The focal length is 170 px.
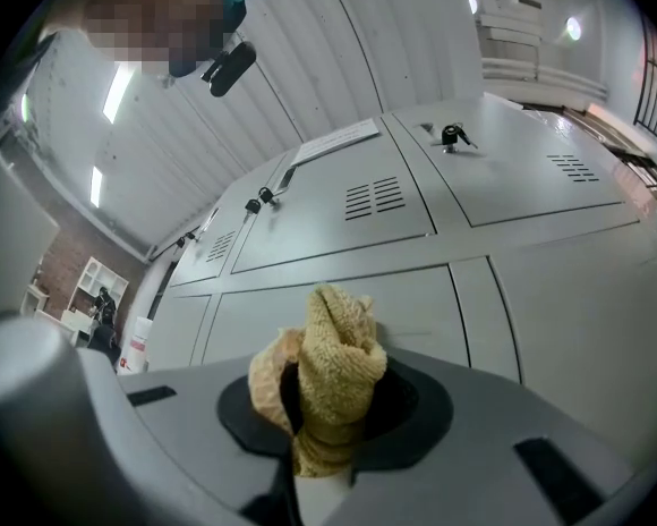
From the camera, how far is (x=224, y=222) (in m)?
0.375

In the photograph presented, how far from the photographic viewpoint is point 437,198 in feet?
0.484

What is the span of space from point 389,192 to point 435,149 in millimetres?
118

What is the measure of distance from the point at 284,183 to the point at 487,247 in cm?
34.9

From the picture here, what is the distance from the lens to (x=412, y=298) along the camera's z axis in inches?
4.41

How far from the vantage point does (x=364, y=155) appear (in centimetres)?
25.9

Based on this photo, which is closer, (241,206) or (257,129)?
(241,206)

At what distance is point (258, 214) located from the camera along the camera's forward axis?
301 mm

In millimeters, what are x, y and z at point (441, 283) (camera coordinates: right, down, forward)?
(80, 15, 108)

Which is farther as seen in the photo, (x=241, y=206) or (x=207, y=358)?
(x=241, y=206)

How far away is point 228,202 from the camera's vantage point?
18.43 inches

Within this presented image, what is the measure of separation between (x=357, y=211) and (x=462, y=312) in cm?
14.4

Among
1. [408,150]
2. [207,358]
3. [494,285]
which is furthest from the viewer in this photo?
[408,150]

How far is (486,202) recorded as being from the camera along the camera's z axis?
11.9cm

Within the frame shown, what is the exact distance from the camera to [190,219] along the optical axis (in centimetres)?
240.4

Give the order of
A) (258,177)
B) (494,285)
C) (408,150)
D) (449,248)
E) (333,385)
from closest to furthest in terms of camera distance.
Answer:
1. (333,385)
2. (494,285)
3. (449,248)
4. (408,150)
5. (258,177)

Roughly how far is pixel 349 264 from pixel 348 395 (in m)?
0.107

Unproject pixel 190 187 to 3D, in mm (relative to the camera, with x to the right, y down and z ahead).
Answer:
(-1835, -987, 1846)

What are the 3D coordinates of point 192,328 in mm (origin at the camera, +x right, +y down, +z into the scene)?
(-208, 98, 215)

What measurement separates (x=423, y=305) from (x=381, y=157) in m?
0.234

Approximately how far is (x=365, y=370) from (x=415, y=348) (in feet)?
0.170

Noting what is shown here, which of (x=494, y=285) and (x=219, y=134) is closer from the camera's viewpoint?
(x=494, y=285)

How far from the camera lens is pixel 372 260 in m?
0.145
